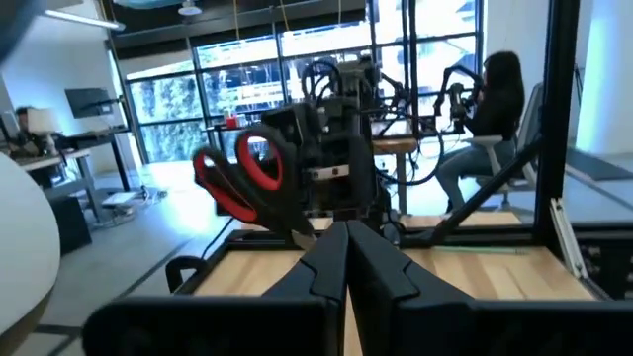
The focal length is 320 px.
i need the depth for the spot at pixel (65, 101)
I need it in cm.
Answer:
about 346.5 centimetres
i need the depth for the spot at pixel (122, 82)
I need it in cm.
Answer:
about 472.0 centimetres
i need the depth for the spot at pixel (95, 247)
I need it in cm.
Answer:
about 298.0 centimetres
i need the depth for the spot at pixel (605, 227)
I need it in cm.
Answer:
about 67.1 centimetres
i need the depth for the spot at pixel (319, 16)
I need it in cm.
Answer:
about 417.6 centimetres
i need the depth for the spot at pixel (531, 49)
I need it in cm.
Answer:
about 374.5 centimetres
